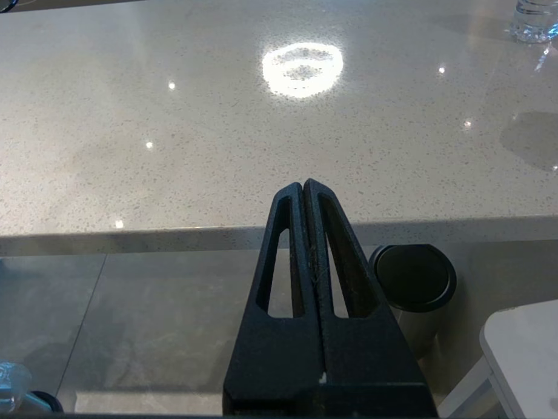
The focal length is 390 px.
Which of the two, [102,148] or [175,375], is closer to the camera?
[102,148]

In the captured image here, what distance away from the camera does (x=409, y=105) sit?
47.5 centimetres

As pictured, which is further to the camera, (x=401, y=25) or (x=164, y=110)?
(x=401, y=25)

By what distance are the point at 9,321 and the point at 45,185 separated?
106.4cm

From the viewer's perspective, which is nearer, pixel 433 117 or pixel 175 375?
pixel 433 117

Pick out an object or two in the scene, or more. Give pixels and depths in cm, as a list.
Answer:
- steel bin (414, 294): 87.7 cm

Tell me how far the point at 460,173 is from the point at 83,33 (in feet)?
2.216

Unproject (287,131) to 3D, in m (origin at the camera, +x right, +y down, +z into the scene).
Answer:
(0.010, -0.092, 0.460)

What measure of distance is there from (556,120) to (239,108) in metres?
0.366

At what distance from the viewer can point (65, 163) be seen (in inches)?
17.98

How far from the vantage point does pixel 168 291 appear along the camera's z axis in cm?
125.5

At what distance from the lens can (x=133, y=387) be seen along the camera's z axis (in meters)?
1.070

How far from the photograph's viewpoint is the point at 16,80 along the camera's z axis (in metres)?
0.600

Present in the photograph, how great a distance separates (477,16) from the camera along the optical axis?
0.607 m

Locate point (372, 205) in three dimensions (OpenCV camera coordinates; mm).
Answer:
(90, -4, 376)

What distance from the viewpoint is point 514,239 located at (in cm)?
36.9

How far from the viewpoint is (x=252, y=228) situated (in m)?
0.370
